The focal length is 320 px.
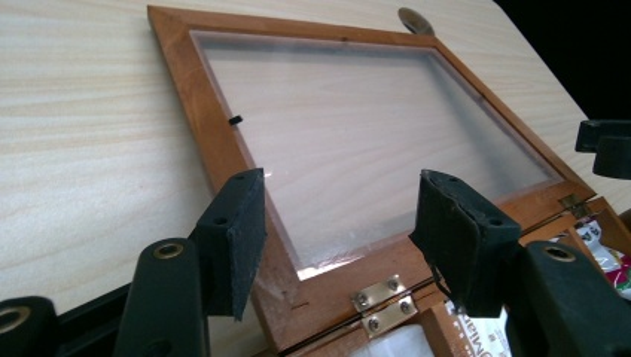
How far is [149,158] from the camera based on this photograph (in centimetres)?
15.7

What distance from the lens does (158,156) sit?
0.160 m

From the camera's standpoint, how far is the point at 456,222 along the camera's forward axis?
0.079 m

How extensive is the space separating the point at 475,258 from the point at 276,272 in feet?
0.214

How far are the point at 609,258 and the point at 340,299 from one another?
19.5 centimetres

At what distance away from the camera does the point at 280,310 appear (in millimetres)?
105

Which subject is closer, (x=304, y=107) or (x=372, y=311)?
(x=372, y=311)

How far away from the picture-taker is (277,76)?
0.722 ft

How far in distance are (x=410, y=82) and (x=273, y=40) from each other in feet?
0.436

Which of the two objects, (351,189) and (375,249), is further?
(351,189)

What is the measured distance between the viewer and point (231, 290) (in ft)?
0.230

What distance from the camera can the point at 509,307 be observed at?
6.9cm

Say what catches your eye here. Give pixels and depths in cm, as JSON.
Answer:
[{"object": "brass hinge", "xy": [381, 304], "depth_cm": 11.7}]

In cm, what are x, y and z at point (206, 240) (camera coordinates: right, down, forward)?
(-2.3, 1.3, 6.8)

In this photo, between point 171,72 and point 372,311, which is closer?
point 372,311

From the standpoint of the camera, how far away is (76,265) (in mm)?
125

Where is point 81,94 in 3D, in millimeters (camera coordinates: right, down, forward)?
(-115, -41, 157)

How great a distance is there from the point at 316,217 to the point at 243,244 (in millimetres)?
108
